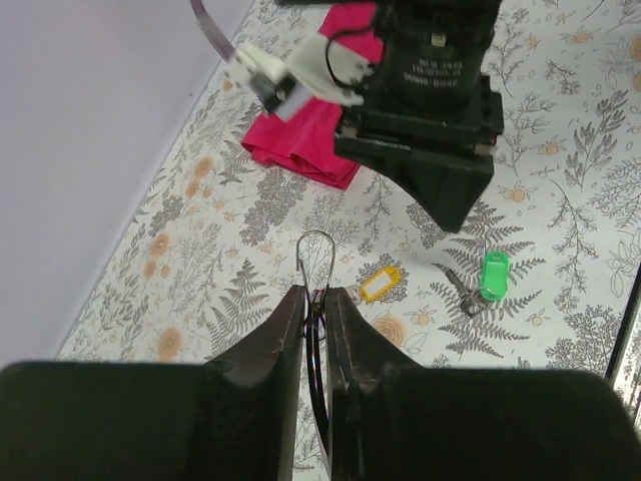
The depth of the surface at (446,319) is 37.5 centimeters.
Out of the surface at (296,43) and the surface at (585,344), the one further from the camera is the surface at (296,43).
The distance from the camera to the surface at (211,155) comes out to 64.8 centimeters.
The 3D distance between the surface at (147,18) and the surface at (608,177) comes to 71.5 centimeters.
